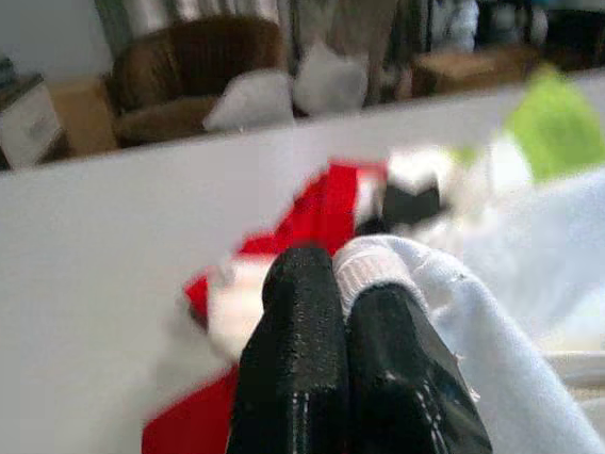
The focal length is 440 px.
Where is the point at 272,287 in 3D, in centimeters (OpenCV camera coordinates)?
(-0.6, 1.1, 8.0)

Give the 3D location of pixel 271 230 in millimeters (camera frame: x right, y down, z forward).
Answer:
(-24, 3, 322)

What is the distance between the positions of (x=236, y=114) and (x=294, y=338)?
40.97 inches

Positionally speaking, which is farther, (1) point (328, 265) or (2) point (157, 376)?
(2) point (157, 376)

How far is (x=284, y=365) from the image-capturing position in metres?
0.06

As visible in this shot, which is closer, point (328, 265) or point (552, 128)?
point (328, 265)

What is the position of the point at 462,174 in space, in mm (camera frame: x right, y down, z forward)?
(74, -24, 199)

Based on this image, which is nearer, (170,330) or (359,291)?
(359,291)

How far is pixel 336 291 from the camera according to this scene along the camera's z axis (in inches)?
2.94

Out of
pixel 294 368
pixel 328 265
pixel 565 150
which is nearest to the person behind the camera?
pixel 294 368

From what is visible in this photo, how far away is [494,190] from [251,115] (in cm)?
94.4

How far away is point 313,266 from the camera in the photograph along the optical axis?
0.258 ft

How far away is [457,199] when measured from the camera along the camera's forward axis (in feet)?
0.61

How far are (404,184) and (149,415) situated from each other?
0.17 meters

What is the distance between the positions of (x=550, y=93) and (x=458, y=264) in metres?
0.16

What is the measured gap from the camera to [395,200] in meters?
0.20

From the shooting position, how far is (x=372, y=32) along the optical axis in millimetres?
1132

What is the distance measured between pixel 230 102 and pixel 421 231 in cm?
97.5

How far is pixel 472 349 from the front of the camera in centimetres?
8.6

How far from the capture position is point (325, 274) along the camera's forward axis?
0.08m

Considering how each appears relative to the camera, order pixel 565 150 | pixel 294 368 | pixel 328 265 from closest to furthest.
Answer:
pixel 294 368, pixel 328 265, pixel 565 150

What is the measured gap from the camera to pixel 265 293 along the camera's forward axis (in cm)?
8.6

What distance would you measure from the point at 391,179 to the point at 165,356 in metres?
0.15
